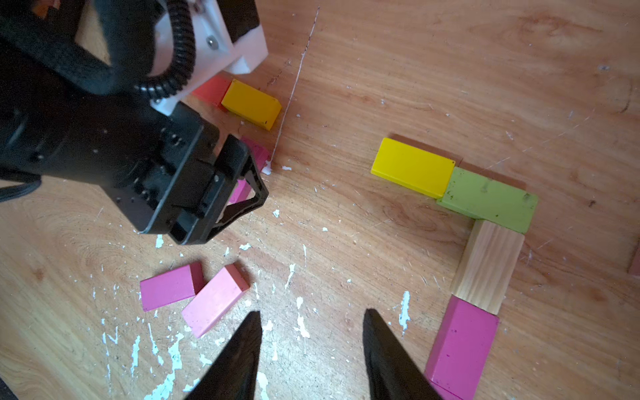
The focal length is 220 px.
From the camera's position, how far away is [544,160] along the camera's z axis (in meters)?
0.18

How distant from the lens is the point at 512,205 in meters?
0.17

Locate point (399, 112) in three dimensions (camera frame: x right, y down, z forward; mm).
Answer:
(81, -75, 213)

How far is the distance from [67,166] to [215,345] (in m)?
0.20

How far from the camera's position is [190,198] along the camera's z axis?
0.441ft

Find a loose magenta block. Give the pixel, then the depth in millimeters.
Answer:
(170, 286), 225 millimeters

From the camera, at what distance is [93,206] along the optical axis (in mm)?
282

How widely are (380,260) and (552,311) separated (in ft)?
0.42

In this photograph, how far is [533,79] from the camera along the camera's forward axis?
0.632ft

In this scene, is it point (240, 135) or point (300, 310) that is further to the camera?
point (240, 135)

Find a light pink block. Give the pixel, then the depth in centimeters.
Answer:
(215, 299), 21.5 centimeters

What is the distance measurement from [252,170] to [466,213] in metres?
0.17

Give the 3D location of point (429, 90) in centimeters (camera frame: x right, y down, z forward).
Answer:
(10.9, -9.3, 21.0)

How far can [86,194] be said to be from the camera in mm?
287

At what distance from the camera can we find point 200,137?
0.13m

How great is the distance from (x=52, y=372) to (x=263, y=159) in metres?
0.34

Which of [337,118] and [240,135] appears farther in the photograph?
[240,135]

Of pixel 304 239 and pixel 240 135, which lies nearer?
pixel 304 239

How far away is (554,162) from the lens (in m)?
0.18
